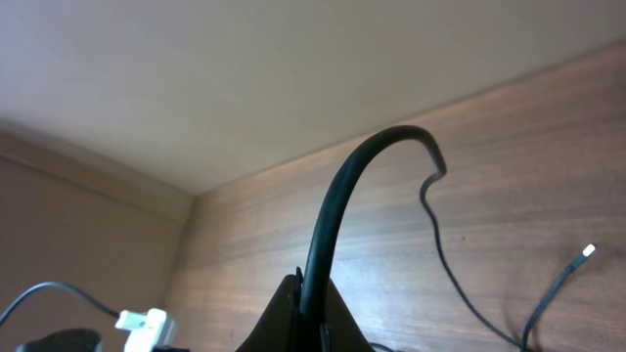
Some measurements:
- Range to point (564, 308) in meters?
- 0.358 meters
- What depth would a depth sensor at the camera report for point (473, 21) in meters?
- 0.435 meters
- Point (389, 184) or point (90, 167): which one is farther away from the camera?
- Point (90, 167)
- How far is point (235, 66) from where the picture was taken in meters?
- 0.568 meters
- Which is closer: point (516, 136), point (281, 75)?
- Point (516, 136)
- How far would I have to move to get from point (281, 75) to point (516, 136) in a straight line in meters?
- 0.397 meters
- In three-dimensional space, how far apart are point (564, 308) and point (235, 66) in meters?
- 0.587 meters
